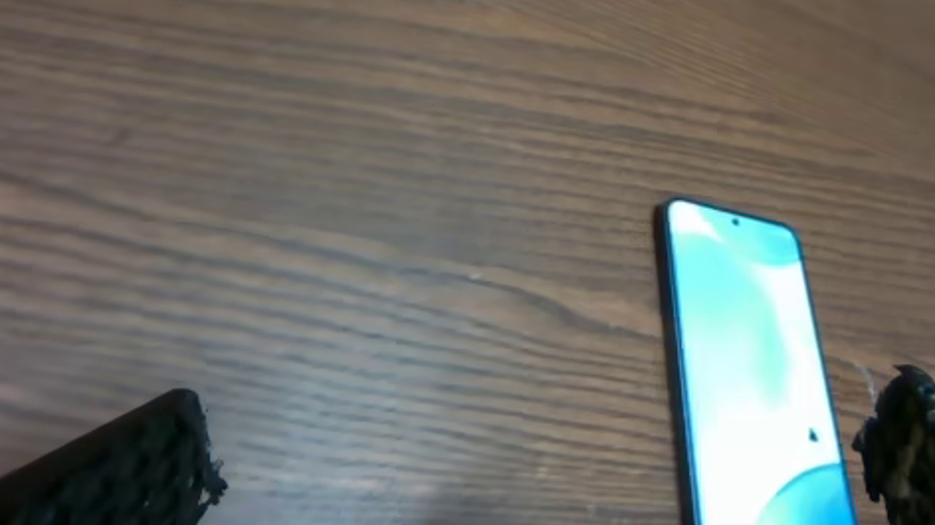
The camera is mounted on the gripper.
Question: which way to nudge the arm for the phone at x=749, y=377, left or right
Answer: right

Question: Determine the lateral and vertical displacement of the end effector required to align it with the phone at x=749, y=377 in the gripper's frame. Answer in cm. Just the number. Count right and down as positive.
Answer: 8.7, 9.7

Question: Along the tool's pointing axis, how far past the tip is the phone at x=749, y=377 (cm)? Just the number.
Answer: 12.1

